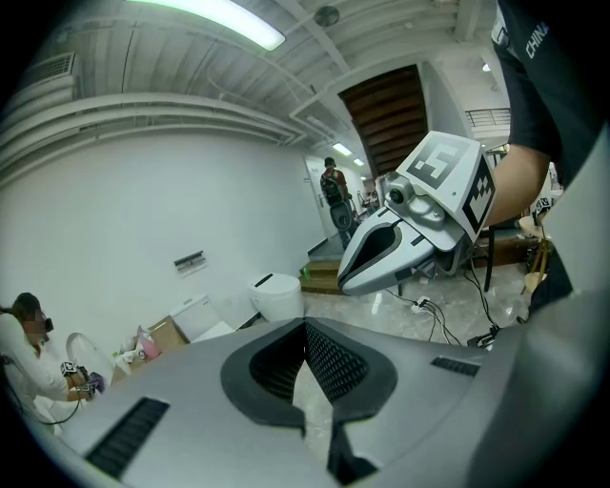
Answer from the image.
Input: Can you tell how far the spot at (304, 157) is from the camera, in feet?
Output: 10.2ft
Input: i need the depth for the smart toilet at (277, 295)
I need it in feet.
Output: 4.5ft
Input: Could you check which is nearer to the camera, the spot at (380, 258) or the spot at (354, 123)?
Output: the spot at (380, 258)
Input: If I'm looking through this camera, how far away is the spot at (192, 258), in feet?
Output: 3.9ft
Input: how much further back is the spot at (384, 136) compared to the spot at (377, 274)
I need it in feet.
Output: 7.0ft
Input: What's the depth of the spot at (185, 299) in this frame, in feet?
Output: 3.7ft
